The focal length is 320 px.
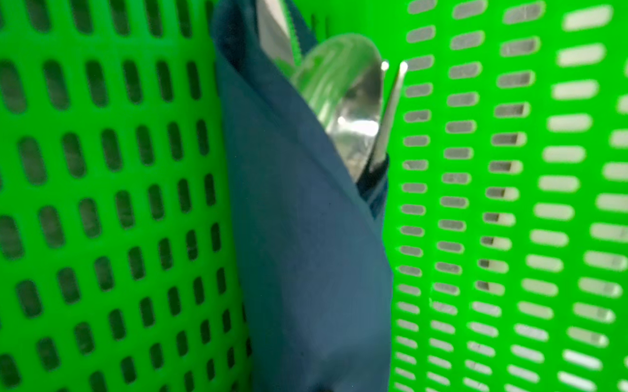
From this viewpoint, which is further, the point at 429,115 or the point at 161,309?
the point at 429,115

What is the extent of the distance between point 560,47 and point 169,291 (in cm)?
13.2

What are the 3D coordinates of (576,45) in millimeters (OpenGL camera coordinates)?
(75, 40, -111)

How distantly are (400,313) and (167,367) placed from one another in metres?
0.118

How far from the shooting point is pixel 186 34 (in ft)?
0.249

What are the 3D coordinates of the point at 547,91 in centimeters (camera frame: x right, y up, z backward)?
(7.2, 3.0, -11.7)

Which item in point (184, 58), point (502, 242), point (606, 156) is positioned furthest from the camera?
point (502, 242)

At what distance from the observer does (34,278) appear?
5.6 cm

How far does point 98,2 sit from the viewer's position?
0.204 feet

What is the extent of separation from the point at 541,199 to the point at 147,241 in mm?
125

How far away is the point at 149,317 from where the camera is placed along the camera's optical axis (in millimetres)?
76

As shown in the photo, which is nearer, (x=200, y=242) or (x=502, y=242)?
(x=200, y=242)

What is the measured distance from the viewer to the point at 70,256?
0.061 m

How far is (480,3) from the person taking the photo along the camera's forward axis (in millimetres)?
125

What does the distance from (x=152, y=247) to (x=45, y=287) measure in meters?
0.023

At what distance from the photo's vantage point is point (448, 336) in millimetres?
151

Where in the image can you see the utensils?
[346, 98]

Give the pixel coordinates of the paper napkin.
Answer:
[309, 268]

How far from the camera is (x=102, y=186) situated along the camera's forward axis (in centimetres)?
6.5
